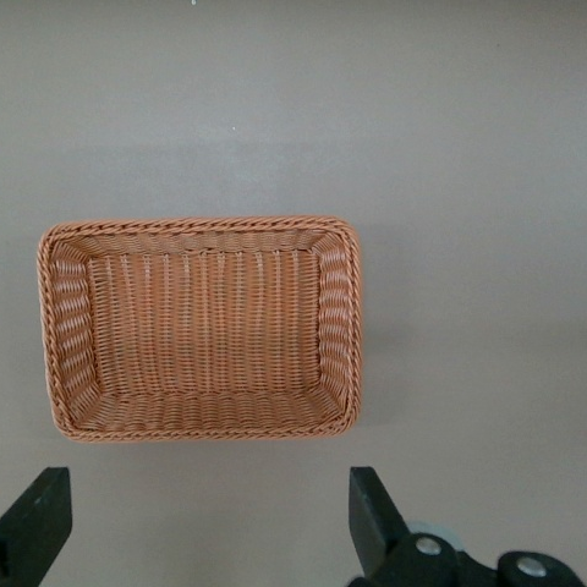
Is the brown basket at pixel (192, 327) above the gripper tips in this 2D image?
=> Yes.
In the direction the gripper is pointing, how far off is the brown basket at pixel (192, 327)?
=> Close to 398 mm.
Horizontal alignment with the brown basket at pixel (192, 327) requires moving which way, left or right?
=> Confirmed: left.
